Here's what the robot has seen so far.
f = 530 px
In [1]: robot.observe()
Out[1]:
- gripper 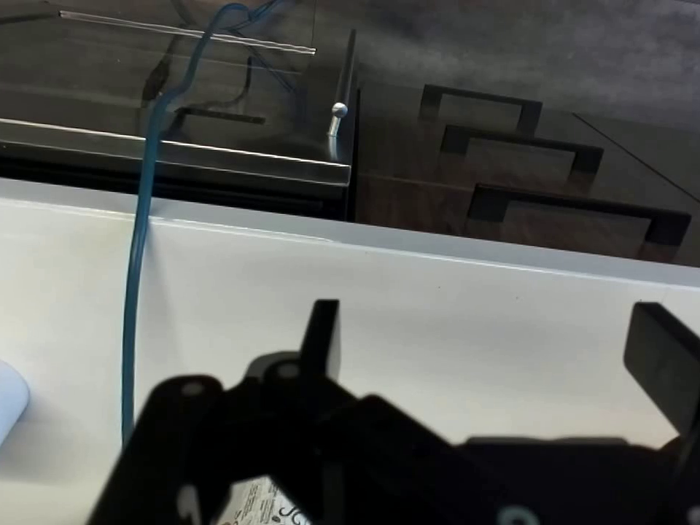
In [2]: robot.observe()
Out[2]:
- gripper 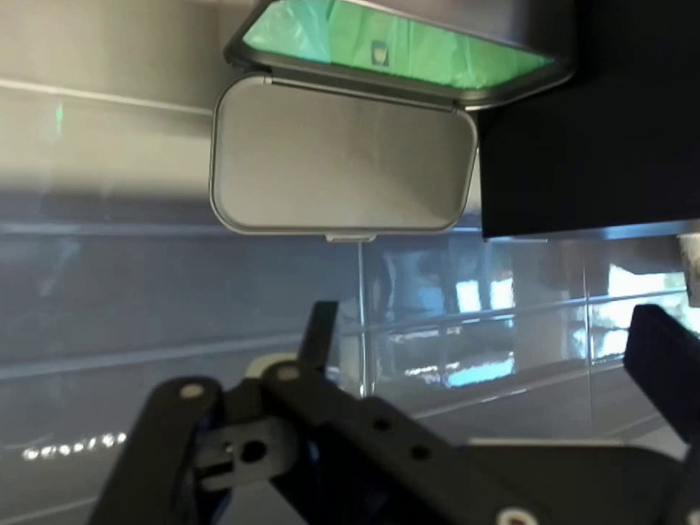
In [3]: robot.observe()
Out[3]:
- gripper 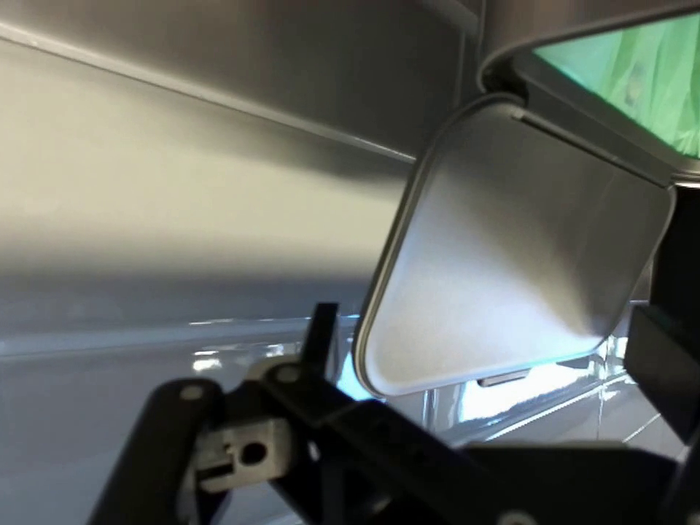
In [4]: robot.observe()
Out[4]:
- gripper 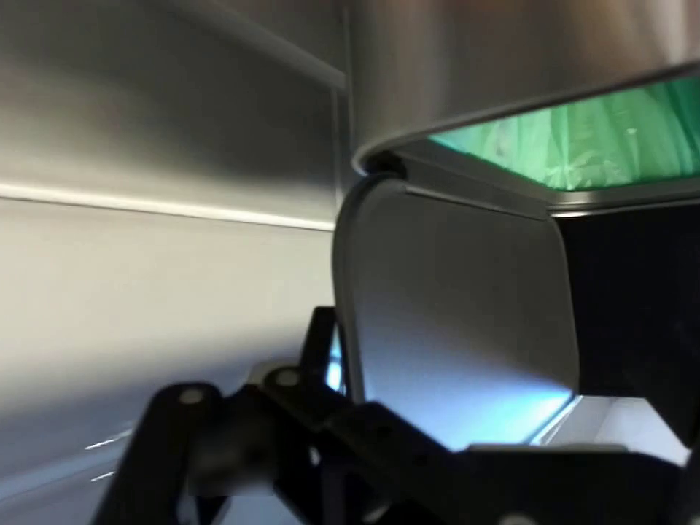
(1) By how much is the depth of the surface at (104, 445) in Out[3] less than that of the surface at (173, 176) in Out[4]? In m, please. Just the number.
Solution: 0.04
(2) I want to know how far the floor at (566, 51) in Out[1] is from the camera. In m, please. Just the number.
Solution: 1.78
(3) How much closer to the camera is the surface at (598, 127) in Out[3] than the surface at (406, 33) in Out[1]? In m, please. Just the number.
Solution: 1.57
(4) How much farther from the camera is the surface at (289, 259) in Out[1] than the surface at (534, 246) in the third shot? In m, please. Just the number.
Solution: 0.16
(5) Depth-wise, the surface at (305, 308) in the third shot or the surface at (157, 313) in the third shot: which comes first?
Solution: surface at (157, 313) in the third shot
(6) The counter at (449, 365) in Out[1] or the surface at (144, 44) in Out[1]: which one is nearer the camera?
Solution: counter at (449, 365) in Out[1]
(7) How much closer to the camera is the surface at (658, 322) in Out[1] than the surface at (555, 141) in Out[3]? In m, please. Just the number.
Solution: 0.06
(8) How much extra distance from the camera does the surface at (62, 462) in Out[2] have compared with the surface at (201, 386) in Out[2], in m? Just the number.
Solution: 0.30
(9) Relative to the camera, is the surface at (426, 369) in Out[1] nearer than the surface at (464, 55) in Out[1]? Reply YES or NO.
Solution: YES
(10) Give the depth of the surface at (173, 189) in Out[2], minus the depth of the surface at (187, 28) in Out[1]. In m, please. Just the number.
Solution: -1.26
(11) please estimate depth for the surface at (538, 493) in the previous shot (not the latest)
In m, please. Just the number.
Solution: 0.08
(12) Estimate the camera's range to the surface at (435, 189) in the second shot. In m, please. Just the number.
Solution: 0.47
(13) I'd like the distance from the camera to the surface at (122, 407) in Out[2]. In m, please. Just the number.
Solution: 0.44
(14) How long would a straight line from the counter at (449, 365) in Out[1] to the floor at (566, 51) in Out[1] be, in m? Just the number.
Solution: 1.71
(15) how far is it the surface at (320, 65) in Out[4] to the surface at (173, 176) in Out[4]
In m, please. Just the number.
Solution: 0.13
